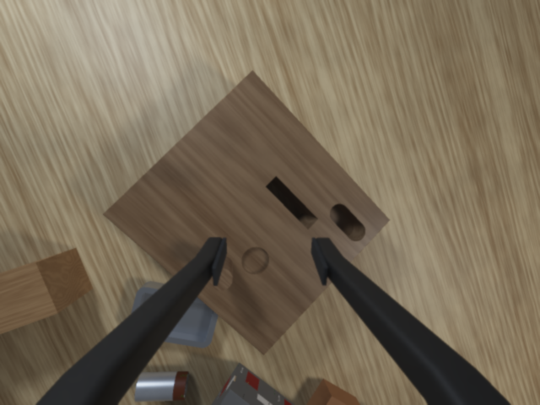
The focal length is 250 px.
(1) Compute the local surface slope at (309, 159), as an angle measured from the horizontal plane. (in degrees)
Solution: 0 degrees
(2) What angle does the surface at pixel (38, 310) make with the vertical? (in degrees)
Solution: 90 degrees
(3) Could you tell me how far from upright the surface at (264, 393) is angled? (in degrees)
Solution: 0 degrees
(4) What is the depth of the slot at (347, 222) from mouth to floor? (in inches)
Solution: 1.0 inches
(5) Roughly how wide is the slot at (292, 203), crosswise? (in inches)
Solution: 0.6 inches
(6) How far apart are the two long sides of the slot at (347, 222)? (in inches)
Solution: 0.8 inches
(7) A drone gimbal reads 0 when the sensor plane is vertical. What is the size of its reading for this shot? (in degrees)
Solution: 81 degrees
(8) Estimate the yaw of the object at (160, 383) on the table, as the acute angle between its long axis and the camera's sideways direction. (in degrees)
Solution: 5 degrees
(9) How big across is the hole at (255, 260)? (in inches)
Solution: 1.0 inches
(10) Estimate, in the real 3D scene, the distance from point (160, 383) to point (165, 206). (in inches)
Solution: 7.7 inches
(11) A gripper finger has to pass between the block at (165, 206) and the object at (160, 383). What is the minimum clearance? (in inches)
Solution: 3.5 inches
